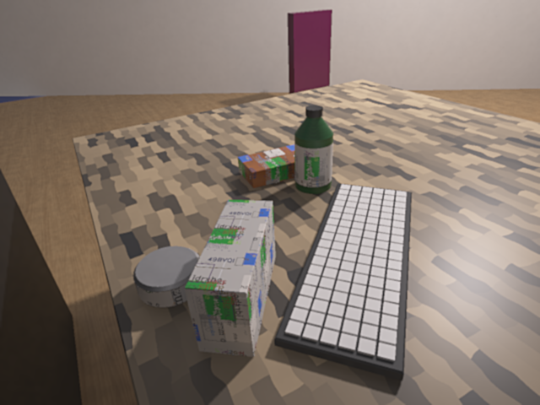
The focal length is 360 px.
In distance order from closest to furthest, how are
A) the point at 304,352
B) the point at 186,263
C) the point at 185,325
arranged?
the point at 304,352 < the point at 185,325 < the point at 186,263

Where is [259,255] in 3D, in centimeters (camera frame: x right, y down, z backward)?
(-1.1, 5.7, -38.3)

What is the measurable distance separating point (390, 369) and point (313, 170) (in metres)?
0.365

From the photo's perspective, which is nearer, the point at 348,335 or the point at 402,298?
the point at 348,335

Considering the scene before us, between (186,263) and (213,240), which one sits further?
(186,263)

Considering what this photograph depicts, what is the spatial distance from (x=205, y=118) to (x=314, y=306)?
2.641 feet

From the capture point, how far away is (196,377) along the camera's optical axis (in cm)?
35.8

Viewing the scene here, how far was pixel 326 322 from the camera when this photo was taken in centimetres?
38.6

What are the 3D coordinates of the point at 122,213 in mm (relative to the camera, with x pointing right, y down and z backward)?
(-262, 19, -634)

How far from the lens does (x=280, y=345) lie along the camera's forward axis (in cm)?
37.9

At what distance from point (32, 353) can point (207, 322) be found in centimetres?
57.5

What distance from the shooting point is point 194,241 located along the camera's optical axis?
1.808 ft

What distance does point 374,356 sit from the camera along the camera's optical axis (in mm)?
352

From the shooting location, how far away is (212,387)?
1.141ft

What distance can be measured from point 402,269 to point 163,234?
14.28 inches

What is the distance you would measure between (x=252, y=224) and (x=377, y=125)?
0.657 meters

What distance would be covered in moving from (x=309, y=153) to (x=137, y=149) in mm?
485

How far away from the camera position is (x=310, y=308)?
408 millimetres

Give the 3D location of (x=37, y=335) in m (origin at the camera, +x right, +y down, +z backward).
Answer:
(-0.511, 0.292, -0.783)

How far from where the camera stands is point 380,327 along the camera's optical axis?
1.249ft

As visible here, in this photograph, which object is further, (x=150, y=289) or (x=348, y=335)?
(x=150, y=289)

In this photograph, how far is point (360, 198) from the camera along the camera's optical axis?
1.977 ft

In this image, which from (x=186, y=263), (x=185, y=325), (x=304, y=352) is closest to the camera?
(x=304, y=352)
